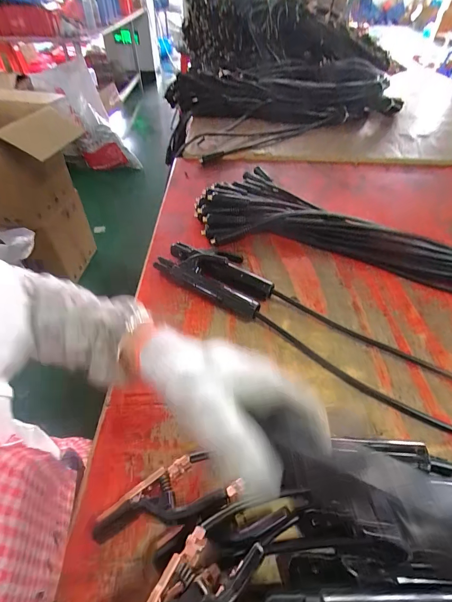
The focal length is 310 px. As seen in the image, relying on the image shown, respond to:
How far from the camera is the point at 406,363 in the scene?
41.7 cm

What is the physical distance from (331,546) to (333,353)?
0.222 m

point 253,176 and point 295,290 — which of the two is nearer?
point 295,290

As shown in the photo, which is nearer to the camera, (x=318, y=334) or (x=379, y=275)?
(x=318, y=334)

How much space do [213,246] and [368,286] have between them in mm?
284

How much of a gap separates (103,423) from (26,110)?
132.4cm

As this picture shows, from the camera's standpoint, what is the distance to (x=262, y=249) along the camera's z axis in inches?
22.50

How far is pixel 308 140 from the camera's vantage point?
931 millimetres

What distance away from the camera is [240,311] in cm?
46.7

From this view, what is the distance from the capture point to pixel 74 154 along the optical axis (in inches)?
95.22

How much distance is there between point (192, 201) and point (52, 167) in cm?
107.0

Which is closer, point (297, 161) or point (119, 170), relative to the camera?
point (297, 161)

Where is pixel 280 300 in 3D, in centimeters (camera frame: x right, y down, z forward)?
(8.7, -0.1, 49.0)

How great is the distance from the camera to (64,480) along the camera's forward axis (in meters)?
0.268

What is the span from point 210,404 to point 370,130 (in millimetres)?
1230

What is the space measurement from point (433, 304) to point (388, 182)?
396 millimetres

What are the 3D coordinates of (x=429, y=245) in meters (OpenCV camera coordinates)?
(0.342, -0.094, 0.521)

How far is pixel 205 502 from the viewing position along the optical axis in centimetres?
28.0

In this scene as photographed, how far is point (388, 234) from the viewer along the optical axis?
53.0 centimetres

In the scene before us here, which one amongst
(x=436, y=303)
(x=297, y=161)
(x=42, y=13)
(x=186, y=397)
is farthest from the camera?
(x=42, y=13)

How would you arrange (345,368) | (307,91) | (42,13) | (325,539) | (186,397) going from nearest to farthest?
(186,397) < (325,539) < (345,368) < (307,91) < (42,13)

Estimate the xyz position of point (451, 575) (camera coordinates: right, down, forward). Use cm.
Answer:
(17.1, 20.9, 23.5)

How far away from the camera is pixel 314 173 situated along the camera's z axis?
792 millimetres
